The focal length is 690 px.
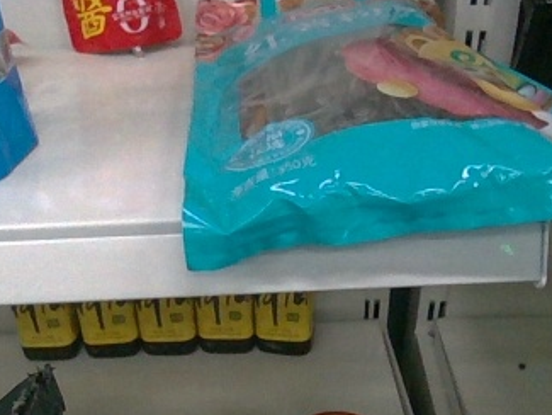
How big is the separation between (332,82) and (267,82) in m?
0.055

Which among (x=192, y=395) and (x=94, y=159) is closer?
(x=94, y=159)

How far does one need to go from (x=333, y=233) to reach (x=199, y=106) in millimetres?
158

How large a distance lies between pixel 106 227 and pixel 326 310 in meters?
0.479

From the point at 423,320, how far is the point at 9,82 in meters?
0.515

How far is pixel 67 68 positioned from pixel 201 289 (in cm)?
31.7

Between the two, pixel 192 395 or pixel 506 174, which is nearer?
pixel 506 174

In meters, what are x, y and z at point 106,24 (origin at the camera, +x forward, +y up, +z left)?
(0.575, 0.151, 0.141)

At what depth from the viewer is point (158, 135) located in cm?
41.5

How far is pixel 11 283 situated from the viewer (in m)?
0.310

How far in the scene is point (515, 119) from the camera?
314mm

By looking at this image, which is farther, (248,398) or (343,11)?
(248,398)

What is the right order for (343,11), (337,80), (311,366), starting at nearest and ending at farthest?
(337,80) < (343,11) < (311,366)

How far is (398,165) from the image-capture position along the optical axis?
287mm

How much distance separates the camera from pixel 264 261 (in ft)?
0.967

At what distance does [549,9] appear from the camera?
0.538 meters

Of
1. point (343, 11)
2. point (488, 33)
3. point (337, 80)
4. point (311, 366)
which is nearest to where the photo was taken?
point (337, 80)

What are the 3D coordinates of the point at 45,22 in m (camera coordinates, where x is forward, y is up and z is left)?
(0.602, 0.160, 0.201)

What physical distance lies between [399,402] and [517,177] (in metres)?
0.429

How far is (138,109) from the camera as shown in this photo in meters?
0.459

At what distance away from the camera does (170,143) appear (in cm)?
40.2

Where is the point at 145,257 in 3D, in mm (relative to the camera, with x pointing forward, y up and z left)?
(306, -23, 59)

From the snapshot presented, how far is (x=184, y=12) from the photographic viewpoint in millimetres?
606
